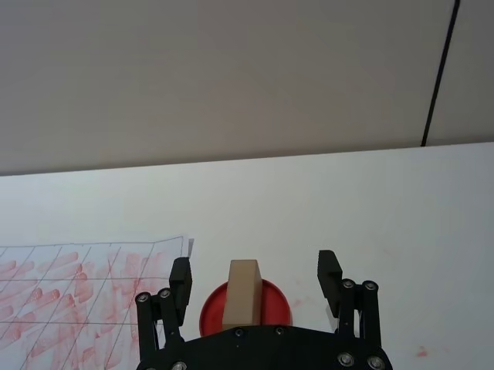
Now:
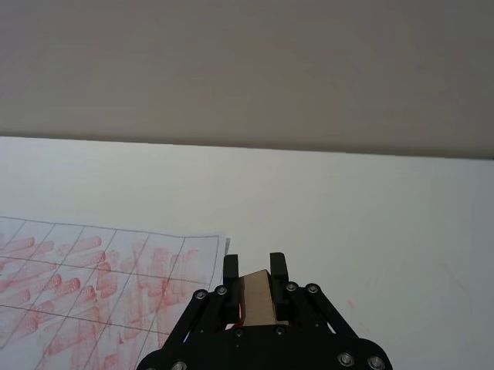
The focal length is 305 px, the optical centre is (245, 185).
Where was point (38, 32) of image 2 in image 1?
[13, 82]
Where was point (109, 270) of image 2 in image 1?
[86, 278]
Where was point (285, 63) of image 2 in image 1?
[226, 86]
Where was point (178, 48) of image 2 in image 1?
[135, 82]
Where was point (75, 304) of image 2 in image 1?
[55, 311]
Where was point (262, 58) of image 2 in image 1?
[207, 84]
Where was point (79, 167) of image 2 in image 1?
[57, 196]
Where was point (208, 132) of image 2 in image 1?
[171, 153]
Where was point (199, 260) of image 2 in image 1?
[166, 260]
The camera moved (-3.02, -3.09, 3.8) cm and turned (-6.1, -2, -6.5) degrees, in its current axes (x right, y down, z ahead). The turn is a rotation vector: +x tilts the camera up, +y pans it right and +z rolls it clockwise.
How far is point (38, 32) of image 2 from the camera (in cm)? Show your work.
Match in image 1: (13, 82)
Lens distortion: small
With the camera's turn undone = (13, 82) rotated by (6.1, 2, 6.5) degrees = (34, 21)
Shift in y = 21 - 32 = -11 px
Pixels from centre = 21 - 185 = -164 px
Depth = (focal length × move down - pixels from centre × move ahead) / shift = (305 × (-3.09) - (-164) × 3.8) / (-11) = (-942.45 - (-623.2)) / (-11) = -319.25 / (-11) = 29.0 cm
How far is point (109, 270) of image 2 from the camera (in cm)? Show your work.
Match in image 1: (86, 278)
Lens distortion: small
With the camera's turn undone = (86, 278) rotated by (6.1, 2, 6.5) degrees = (95, 225)
Shift in y = 225 - 270 = -45 px
Pixels from centre = 225 - 185 = 40 px
Depth = (focal length × move down - pixels from centre × move ahead) / shift = (305 × (-3.09) - 40 × 3.8) / (-45) = (-942.45 - 152) / (-45) = -1094.45 / (-45) = 24.3 cm
